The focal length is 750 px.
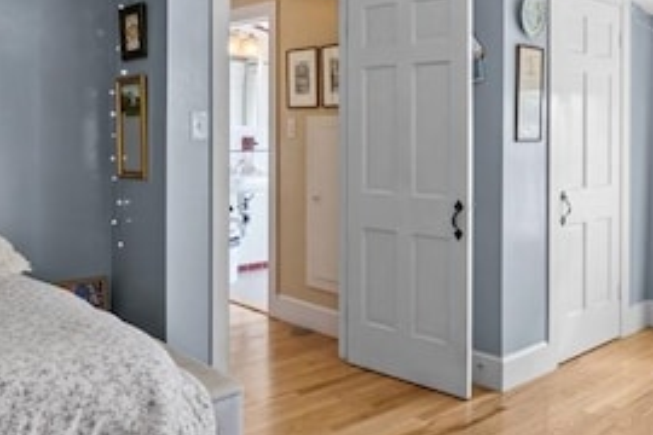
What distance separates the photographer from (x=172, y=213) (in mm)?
3522

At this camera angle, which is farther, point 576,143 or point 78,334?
point 576,143

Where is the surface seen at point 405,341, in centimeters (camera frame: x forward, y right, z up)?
(403, 43, -67)

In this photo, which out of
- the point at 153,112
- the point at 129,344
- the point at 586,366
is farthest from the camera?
the point at 586,366

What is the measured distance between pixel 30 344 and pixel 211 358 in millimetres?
1563

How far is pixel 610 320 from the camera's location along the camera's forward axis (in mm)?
4693

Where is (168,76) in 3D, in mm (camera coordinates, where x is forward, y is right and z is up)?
(3468, -713, 648)

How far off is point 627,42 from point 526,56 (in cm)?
120

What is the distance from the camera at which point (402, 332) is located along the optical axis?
13.3 feet

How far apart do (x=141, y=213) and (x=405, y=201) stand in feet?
4.37

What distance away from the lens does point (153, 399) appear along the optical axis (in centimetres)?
214

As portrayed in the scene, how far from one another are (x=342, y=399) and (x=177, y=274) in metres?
1.05

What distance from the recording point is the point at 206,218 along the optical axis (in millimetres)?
3634

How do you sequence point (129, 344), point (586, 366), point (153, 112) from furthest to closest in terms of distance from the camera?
point (586, 366) > point (153, 112) > point (129, 344)

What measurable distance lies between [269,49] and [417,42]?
1992mm

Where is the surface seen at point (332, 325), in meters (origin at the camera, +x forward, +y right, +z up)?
(5.07, 0.05, -0.72)

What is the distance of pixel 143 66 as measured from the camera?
3.61 m

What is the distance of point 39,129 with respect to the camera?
3.66 metres

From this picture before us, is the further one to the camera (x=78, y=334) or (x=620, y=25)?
(x=620, y=25)

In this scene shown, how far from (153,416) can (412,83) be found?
7.65 ft

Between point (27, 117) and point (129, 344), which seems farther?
point (27, 117)

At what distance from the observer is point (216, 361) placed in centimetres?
370

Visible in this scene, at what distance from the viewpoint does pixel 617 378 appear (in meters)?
4.04
